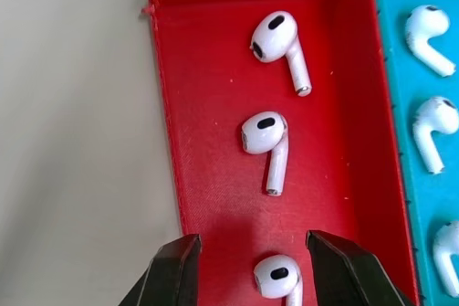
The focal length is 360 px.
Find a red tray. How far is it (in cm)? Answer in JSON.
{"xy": [343, 190], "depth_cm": 17.5}
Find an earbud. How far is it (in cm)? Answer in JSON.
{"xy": [275, 39], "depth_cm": 15.6}
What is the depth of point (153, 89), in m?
0.16
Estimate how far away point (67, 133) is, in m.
0.15
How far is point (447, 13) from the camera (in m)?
0.18
